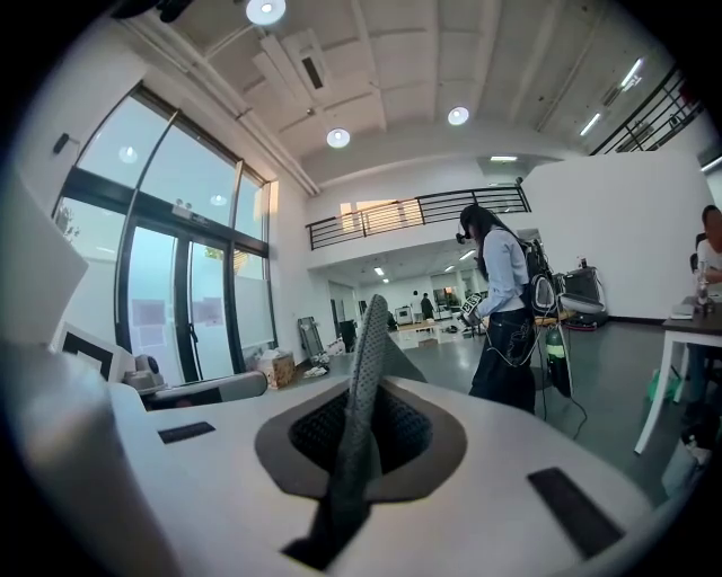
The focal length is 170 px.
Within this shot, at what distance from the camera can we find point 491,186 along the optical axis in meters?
3.463

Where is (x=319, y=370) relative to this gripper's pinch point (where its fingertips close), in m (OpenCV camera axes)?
(-0.846, 1.374, 2.783)

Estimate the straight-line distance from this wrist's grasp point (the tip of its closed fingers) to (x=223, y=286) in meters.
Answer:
3.074

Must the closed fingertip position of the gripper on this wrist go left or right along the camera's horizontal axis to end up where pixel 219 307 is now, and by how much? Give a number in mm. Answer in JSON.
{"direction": "left", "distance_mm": 2203}

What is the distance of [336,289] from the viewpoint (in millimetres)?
5455

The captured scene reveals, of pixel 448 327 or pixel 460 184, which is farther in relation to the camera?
pixel 448 327

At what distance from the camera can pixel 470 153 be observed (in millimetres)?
3360

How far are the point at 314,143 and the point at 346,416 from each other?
5.631m

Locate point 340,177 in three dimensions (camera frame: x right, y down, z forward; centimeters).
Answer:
(-70.6, -301.1, 400.0)

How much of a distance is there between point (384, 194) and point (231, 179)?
11.226 feet

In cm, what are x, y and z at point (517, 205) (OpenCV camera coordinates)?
(380.3, -218.1, 323.4)

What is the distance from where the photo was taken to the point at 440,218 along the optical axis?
371.0 cm

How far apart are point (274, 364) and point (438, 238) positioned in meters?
3.967

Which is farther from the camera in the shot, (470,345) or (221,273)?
(470,345)

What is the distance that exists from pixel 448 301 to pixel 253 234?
6.110m

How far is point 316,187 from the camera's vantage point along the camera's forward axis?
419.7 cm

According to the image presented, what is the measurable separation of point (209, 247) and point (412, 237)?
3776 mm

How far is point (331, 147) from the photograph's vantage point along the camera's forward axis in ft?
12.949

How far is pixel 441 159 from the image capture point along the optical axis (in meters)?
3.666

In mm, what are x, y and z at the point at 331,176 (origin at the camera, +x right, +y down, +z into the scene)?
(-960, -3094, 4039)

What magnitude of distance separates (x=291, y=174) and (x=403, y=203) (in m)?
2.894

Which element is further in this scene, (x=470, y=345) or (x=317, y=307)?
(x=317, y=307)

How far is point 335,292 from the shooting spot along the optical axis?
5355 millimetres

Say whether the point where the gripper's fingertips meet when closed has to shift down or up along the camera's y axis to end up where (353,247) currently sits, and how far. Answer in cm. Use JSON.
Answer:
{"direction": "up", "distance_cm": 106.5}

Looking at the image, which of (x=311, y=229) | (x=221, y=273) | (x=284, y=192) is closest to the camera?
(x=221, y=273)

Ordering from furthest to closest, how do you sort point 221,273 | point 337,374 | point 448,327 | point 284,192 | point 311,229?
point 448,327
point 311,229
point 284,192
point 337,374
point 221,273

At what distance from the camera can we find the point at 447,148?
11.246 feet
